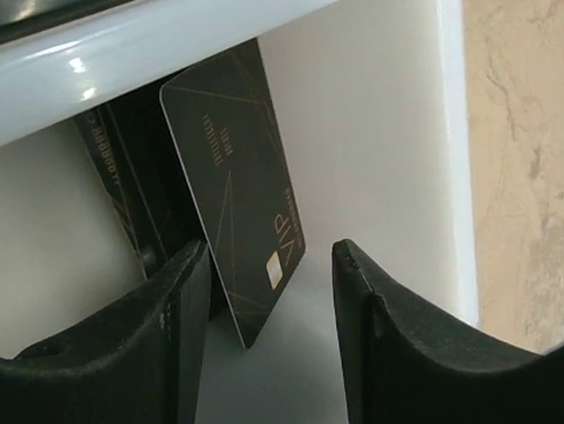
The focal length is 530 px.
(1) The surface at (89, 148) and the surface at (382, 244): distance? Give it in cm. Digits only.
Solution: 8.9
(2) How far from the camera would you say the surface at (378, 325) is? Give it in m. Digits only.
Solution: 0.087
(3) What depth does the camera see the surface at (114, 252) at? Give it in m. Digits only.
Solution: 0.158
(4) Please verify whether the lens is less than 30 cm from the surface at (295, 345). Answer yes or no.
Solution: Yes.
